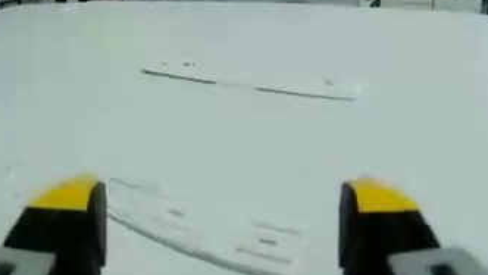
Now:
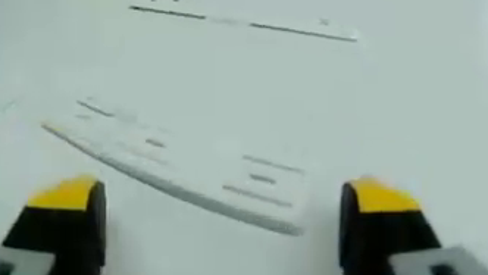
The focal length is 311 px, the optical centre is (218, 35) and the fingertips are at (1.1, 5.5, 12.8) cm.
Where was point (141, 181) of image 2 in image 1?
[164, 245]
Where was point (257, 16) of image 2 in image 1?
[264, 79]
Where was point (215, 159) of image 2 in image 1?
[229, 225]
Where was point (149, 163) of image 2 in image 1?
[171, 231]
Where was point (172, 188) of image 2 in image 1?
[192, 251]
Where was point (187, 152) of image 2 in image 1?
[204, 219]
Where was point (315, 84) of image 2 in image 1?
[316, 150]
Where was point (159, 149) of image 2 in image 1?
[180, 218]
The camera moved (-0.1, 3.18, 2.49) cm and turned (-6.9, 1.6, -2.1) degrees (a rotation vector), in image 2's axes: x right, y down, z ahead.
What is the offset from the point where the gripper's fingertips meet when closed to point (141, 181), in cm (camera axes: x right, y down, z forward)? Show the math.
Match in image 1: (164, 245)
Lens distortion: too large to triangulate
Depth ≈ 14.1 cm
Right of the camera ≈ -3.9 cm
Down from the camera ≈ 7.4 cm
Offset = (right, down, depth) − fingertips = (-3.9, 7.4, 14.1) − (1.1, 5.5, 12.8) = (-5.0, 1.9, 1.3) cm
Would closing now pinch that exact spot? no
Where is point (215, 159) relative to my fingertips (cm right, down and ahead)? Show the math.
Match in image 1: (229, 225)
Lens distortion: too large to triangulate
Depth ≈ 15.7 cm
Right of the camera ≈ -0.2 cm
Down from the camera ≈ 6.6 cm
Offset = (right, down, depth) − fingertips = (-0.2, 6.6, 15.7) − (1.1, 5.5, 12.8) = (-1.3, 1.1, 2.9) cm
Would closing now pinch that exact spot? no
